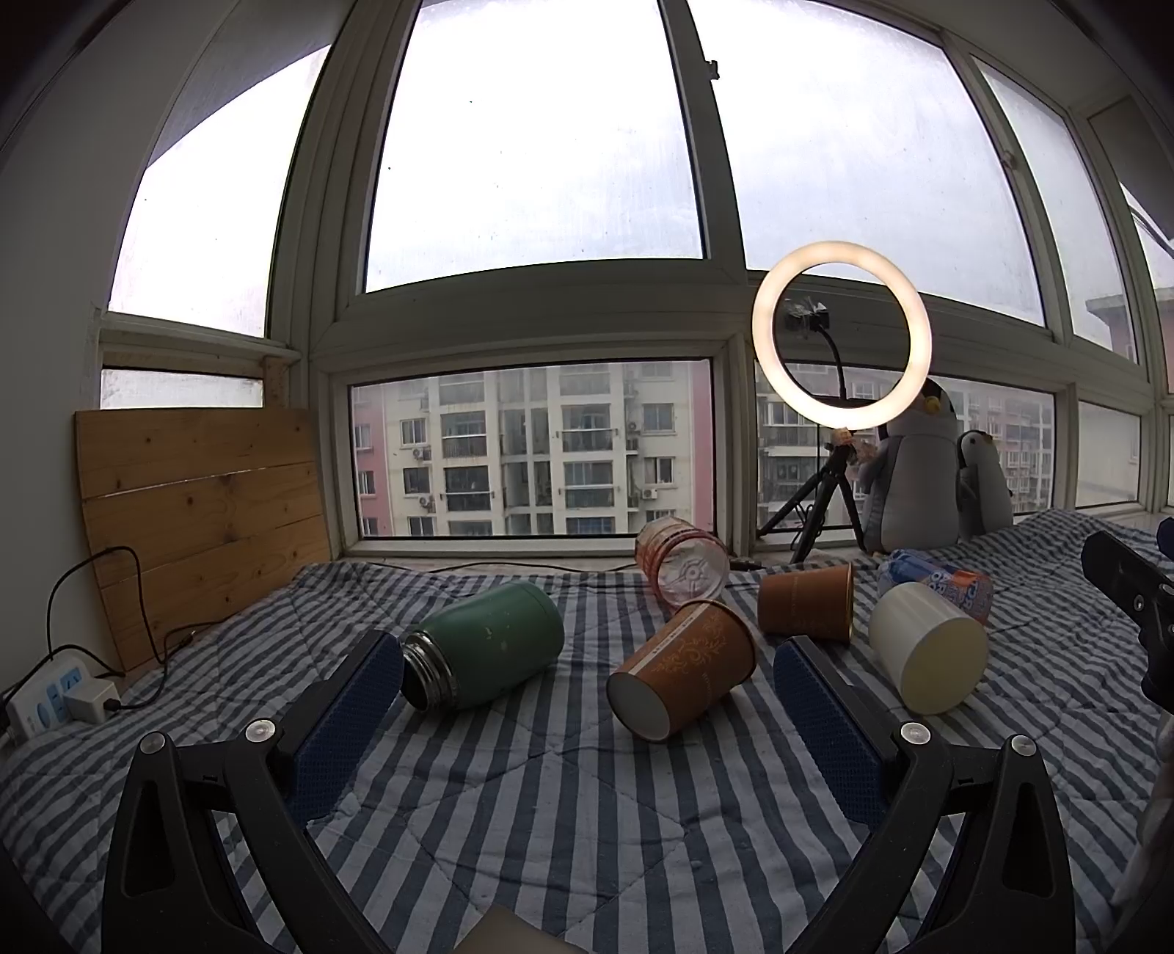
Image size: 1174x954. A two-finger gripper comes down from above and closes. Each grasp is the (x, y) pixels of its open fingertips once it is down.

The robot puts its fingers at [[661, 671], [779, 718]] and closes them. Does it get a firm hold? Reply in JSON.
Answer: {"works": false, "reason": "finger_hits_object"}

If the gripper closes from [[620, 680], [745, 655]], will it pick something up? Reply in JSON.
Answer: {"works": false, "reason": "slips"}

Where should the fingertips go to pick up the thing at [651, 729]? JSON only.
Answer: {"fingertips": [[595, 682], [695, 726]]}

